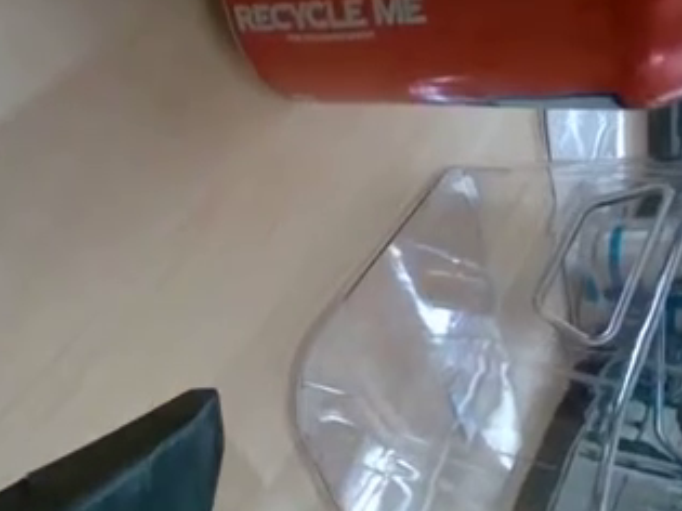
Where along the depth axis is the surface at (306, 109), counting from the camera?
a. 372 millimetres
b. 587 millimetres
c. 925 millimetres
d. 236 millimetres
d. 236 millimetres
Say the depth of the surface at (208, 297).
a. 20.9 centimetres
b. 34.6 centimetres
a. 20.9 centimetres
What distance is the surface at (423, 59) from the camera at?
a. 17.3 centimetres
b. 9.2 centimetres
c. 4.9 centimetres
a. 17.3 centimetres
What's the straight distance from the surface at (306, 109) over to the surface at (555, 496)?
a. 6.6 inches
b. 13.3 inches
b. 13.3 inches
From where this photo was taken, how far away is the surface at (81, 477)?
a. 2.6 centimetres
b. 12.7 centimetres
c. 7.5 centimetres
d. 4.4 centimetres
c. 7.5 centimetres
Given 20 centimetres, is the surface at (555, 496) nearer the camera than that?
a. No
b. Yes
a. No
